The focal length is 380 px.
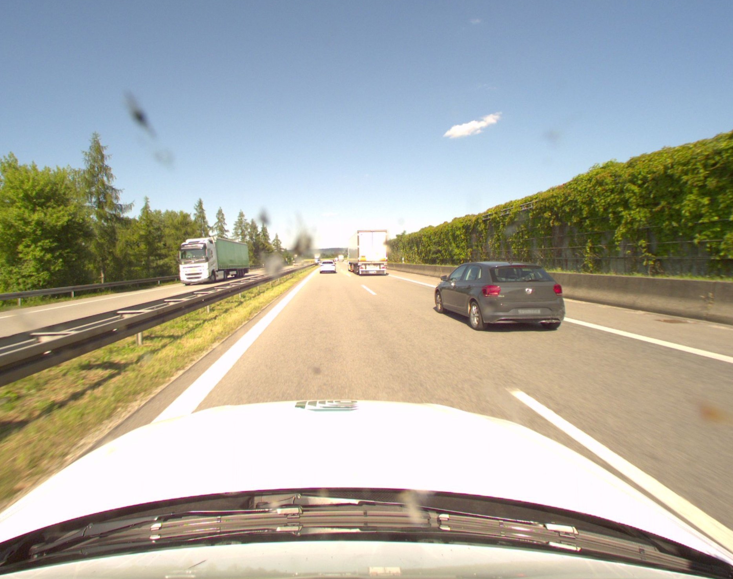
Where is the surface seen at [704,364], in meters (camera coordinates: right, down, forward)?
(4.50, 0.97, 5.86)

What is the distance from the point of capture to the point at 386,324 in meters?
8.89

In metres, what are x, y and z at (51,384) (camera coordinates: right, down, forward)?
(-3.95, 1.18, 4.42)

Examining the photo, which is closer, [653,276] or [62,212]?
[653,276]

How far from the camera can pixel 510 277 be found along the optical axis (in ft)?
23.7

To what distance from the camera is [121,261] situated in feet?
96.1

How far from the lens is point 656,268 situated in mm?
13485

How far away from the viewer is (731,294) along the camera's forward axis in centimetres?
921

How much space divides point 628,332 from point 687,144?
7.32 meters

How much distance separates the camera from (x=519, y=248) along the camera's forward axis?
72.1ft

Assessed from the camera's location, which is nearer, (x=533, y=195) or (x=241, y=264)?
(x=533, y=195)

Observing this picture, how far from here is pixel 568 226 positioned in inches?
694

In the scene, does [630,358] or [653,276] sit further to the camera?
[653,276]

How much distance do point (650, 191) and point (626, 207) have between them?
2.89 feet

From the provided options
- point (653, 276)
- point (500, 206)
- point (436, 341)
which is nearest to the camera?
point (436, 341)

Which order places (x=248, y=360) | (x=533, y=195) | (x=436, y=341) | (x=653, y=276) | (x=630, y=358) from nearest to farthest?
(x=248, y=360) → (x=630, y=358) → (x=436, y=341) → (x=653, y=276) → (x=533, y=195)

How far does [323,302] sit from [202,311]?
429cm

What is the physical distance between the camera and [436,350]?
252 inches

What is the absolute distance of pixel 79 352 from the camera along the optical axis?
4.23 metres

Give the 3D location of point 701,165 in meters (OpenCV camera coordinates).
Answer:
(8.90, -3.35, 11.20)

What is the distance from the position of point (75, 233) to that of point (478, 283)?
80.3ft

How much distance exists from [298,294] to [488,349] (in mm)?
11517

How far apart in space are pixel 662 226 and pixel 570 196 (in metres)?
4.32
